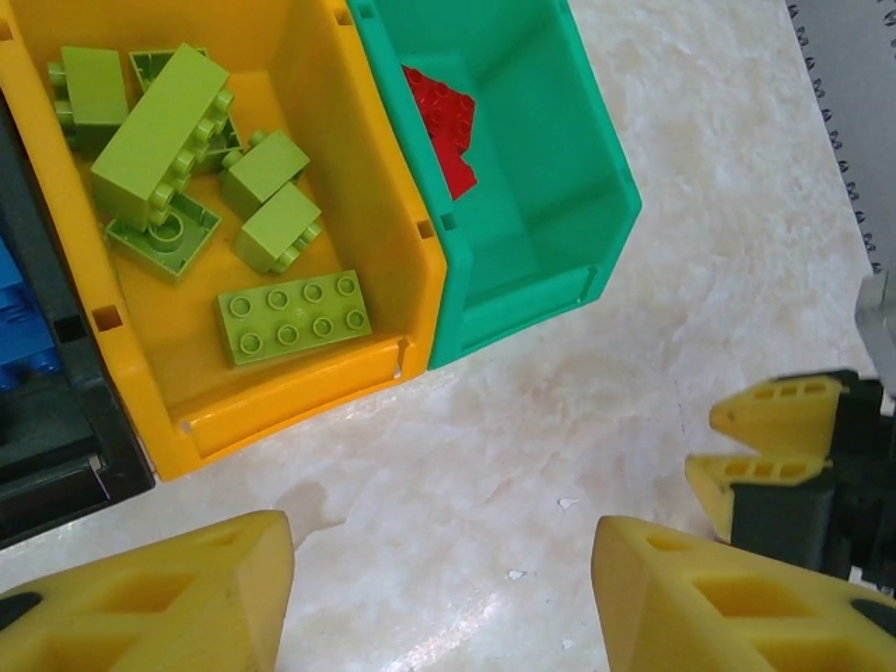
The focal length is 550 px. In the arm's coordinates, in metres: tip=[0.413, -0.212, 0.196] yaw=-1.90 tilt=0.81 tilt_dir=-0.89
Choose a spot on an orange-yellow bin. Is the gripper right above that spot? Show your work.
Orange-yellow bin: pixel (294, 56)
Where the gripper would land: (248, 486)
Error right in the image ≈ -0.004 m
Error up in the image ≈ 0.187 m
Image right, in the arm's axes = (cos(yaw), sin(yaw)) = (cos(-1.90), sin(-1.90)) = (-0.323, -0.946)
Image up, in the arm's axes = (-sin(yaw), cos(yaw)) = (0.946, -0.323)
Move = error right * image right + error up * image up = -0.004 * (-0.323, -0.946) + 0.187 * (0.946, -0.323) = (0.178, -0.057) m
New position = tip + move = (0.413, -0.212) + (0.178, -0.057) = (0.591, -0.269) m
Length of the move = sqrt(0.178^2 + (-0.057)^2) = 0.187 m
Lined up (within 0.02 m)? 0.187 >= 0.02, so no
